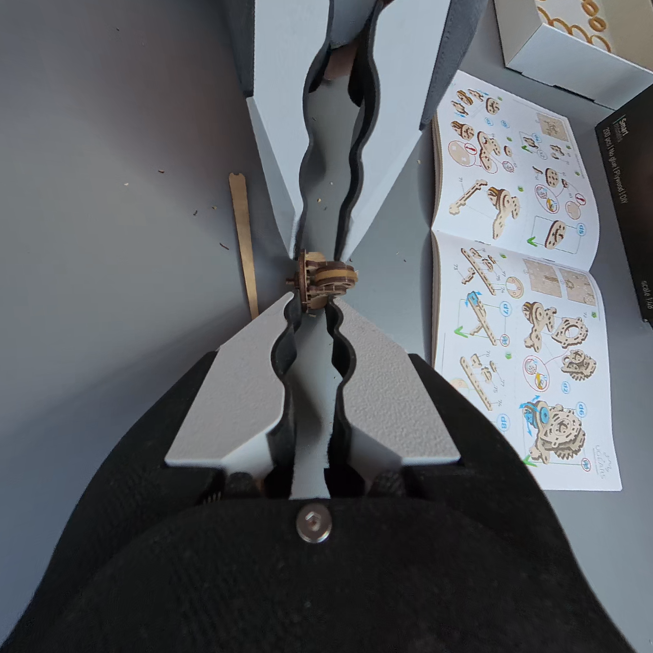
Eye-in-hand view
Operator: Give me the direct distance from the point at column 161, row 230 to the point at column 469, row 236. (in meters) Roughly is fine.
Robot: About 0.19 meters.
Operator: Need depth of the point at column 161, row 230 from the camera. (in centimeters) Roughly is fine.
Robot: Estimated at 14 centimeters.
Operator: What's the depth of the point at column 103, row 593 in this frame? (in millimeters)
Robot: About 42 millimeters.
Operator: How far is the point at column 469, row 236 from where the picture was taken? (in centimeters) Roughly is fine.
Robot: About 20 centimeters from the camera.
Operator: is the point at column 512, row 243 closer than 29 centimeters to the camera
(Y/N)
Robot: Y
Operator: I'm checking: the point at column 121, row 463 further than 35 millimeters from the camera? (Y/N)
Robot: Y
